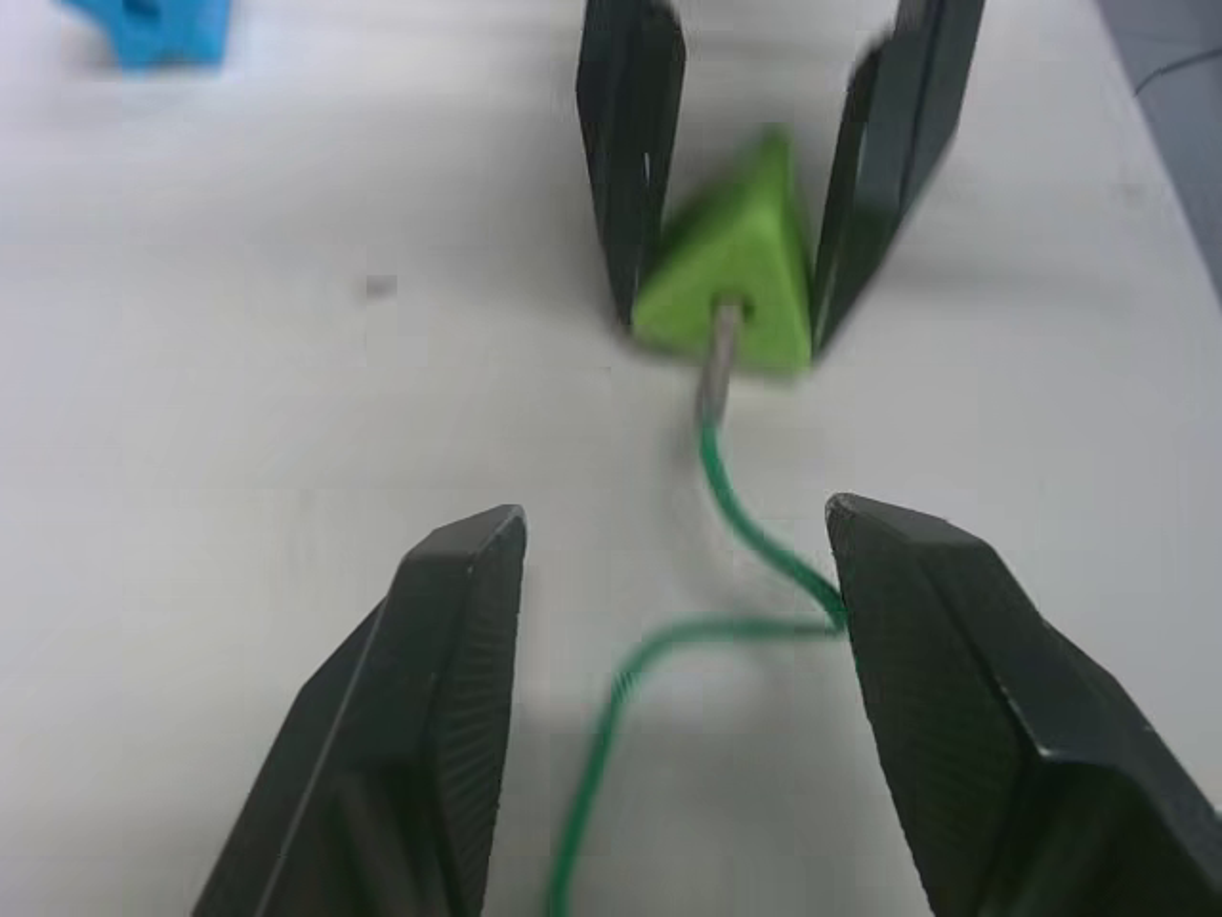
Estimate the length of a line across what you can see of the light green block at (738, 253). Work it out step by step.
Actual size ~ 2.6 cm
Edge pixels: (657, 253), (808, 253)
Apparent size = 808 - 657 = 151 px
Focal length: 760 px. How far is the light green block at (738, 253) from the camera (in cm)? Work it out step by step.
Distance from the camera = focal length * actual size / apparent size = 760 * 2.6 / 151 = 13.1 cm
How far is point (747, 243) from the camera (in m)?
0.119
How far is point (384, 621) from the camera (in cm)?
6.7
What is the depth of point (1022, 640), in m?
0.062
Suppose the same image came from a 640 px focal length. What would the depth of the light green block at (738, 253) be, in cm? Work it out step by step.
Distance from the camera = focal length * actual size / apparent size = 640 * 2.6 / 151 = 11.0 cm
